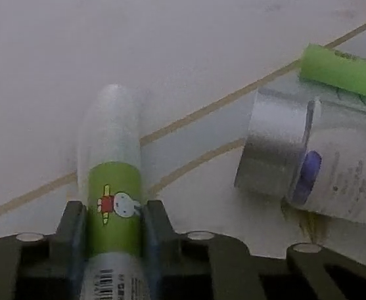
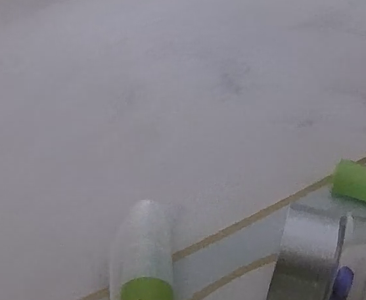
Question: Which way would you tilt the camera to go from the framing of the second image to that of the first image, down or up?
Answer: down

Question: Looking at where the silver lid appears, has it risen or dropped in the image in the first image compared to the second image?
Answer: risen

